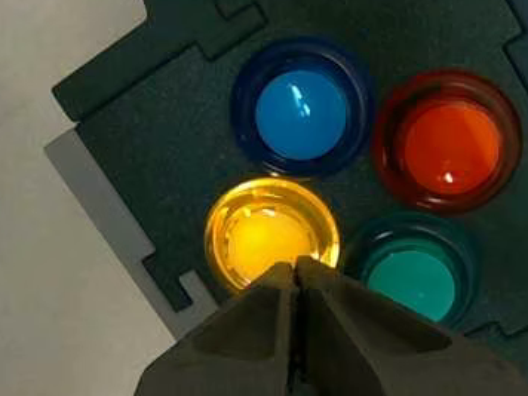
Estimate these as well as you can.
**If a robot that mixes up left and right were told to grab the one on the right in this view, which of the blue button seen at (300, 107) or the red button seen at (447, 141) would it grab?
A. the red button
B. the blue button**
B. the blue button

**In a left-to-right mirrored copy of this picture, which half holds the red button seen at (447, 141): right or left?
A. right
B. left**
B. left

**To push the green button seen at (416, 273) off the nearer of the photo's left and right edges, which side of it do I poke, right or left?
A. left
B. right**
A. left

